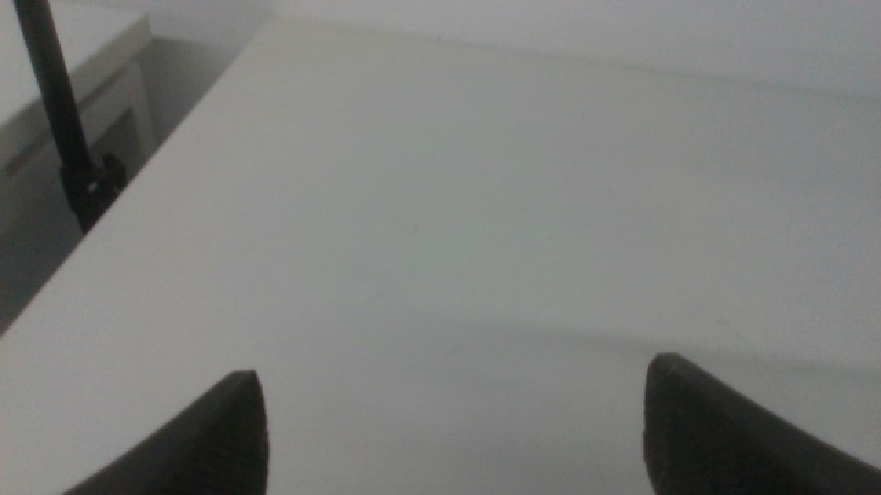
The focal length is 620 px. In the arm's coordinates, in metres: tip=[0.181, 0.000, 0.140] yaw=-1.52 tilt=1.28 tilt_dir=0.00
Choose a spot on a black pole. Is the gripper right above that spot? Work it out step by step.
Black pole: pixel (62, 112)
Where the gripper would land: below the picture
Error right in the picture ≈ -0.227 m
Error up in the picture ≈ 0.292 m
Picture right, in the arm's axes = (cos(yaw), sin(yaw)) = (cos(-1.52), sin(-1.52)) = (0.051, -0.999)
Picture up, in the arm's axes = (-sin(yaw), cos(yaw)) = (0.999, 0.051)
Move = error right × picture right + error up × picture up = -0.227 × (0.051, -0.999) + 0.292 × (0.999, 0.051) = (0.280, 0.242) m
Target = tip + move = (0.181, 0.000) + (0.280, 0.242) = (0.461, 0.242) m
Distance to move = √(0.280² + 0.242²) = 0.370 m
Lined up (within 0.02 m)? 0.370 ≥ 0.02, so no
